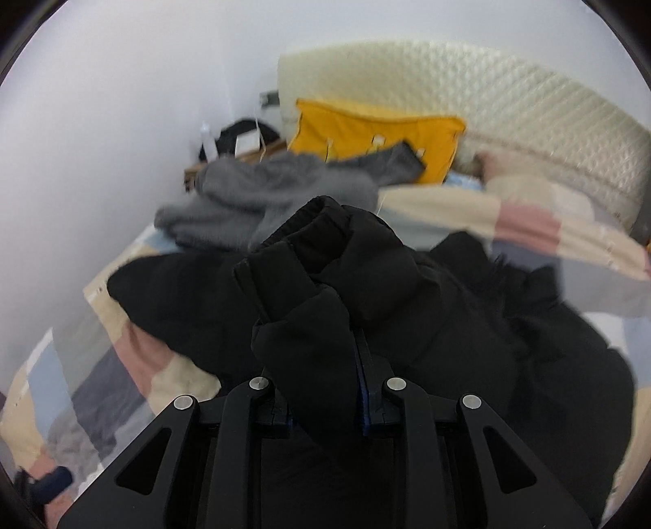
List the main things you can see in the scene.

Bed, headboard, checked bedspread, black clothing, grey clothing, yellow item, gripper

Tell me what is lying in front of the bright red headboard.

The headboard is cream, not red; a yellow item and clothing lie in front of it.

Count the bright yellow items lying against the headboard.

One

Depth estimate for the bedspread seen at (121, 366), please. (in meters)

0.295 meters

